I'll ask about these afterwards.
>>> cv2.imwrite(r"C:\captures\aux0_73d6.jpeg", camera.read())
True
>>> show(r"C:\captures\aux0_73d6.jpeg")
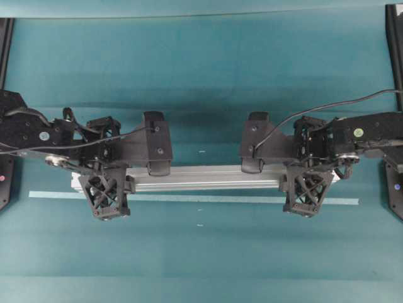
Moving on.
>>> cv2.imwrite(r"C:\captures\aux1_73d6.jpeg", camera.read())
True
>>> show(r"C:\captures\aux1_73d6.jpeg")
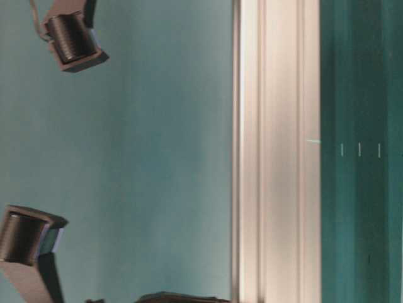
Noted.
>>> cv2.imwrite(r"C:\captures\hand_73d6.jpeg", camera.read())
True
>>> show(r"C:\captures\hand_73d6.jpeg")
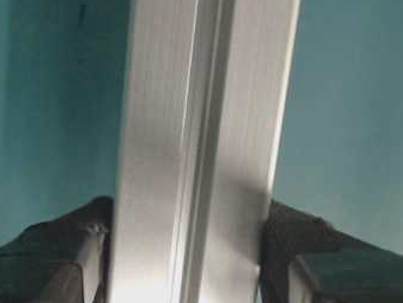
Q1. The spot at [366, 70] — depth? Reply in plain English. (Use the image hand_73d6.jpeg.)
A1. The distance between the lens and the spot at [366, 70] is 253 mm.

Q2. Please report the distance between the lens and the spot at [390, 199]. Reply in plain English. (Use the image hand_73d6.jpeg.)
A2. The depth of the spot at [390, 199] is 266 mm.

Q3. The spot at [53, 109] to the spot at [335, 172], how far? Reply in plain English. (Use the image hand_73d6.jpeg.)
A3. The distance from the spot at [53, 109] to the spot at [335, 172] is 99 mm.

